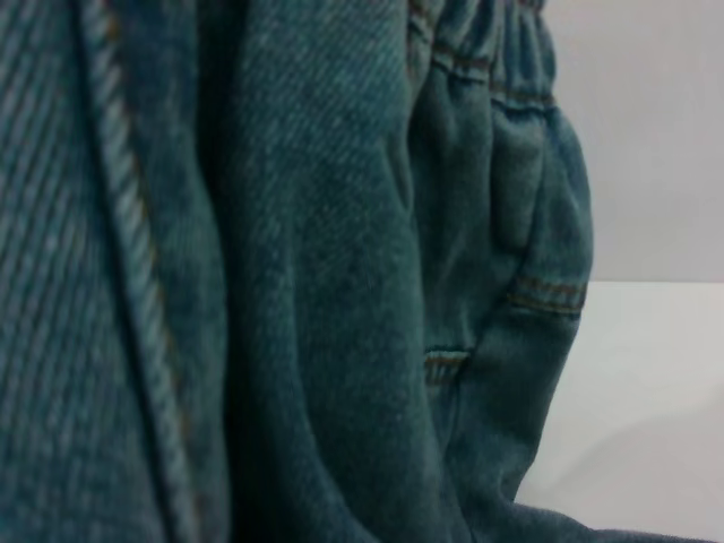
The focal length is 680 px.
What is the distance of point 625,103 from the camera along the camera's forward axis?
316 millimetres

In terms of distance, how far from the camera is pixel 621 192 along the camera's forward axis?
0.348 meters

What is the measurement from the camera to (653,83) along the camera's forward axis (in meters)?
0.305

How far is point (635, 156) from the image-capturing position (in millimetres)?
332

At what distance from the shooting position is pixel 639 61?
0.989 ft
